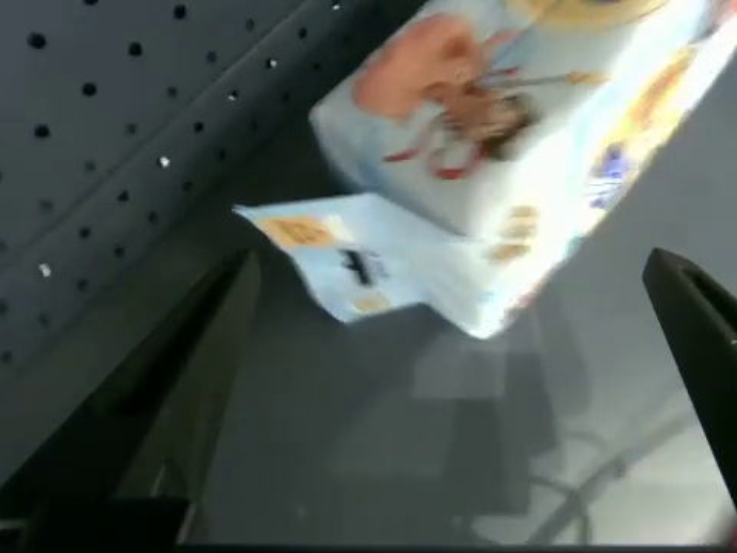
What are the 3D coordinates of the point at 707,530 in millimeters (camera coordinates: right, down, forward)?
(130, 98, 181)

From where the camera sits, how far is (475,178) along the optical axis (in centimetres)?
14.6

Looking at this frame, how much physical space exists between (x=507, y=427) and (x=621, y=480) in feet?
0.162

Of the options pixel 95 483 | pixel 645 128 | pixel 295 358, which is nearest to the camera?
pixel 95 483

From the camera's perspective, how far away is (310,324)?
0.262 meters

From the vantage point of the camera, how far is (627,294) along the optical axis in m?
0.222

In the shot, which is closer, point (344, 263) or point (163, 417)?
point (163, 417)

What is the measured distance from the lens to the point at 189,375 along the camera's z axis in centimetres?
9.2

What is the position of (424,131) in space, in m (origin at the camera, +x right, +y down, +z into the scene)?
(0.018, -0.045, 0.158)

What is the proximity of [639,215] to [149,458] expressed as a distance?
23.3 cm

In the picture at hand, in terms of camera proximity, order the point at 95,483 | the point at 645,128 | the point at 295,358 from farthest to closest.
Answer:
the point at 295,358 > the point at 645,128 > the point at 95,483

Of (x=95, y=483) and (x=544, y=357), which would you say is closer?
(x=95, y=483)

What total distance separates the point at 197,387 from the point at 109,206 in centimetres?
22.6

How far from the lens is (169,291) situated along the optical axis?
0.966ft

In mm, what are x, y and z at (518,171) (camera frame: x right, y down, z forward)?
(43, -30, 143)

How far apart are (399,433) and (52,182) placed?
20.9 cm

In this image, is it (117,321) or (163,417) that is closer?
(163,417)

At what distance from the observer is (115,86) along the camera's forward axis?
25.6 centimetres

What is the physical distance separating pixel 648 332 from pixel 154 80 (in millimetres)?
264

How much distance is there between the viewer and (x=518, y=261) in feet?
0.562

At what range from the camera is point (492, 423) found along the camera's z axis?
0.717 ft

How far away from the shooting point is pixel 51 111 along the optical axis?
24.6 cm

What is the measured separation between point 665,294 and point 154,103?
25.4cm
